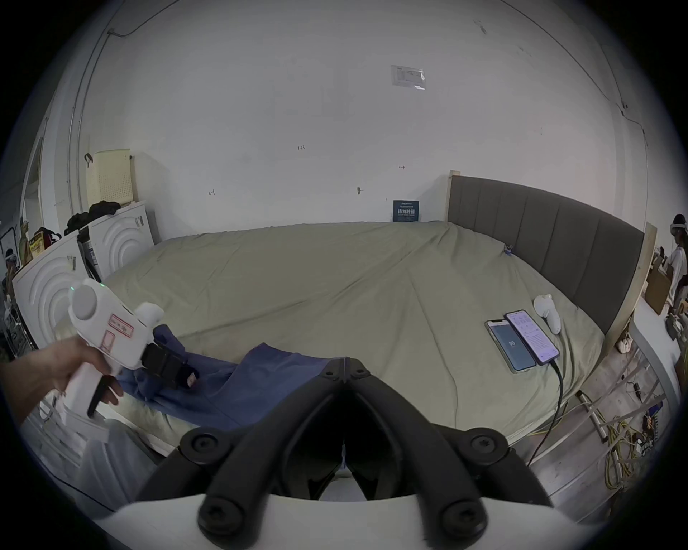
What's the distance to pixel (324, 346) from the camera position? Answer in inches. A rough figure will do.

Roughly 14 in.

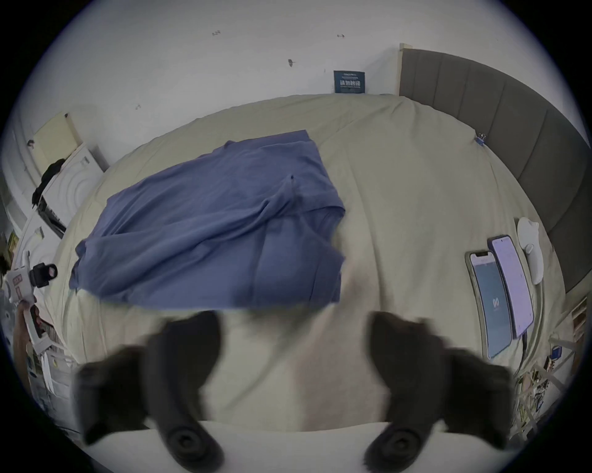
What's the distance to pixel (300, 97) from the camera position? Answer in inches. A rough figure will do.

Roughly 24 in.

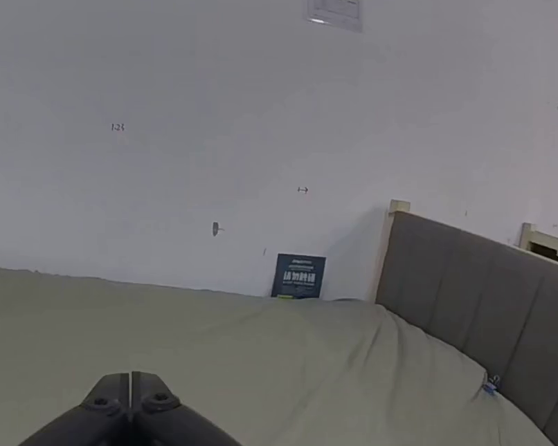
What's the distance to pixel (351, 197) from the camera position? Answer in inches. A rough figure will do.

Roughly 54 in.

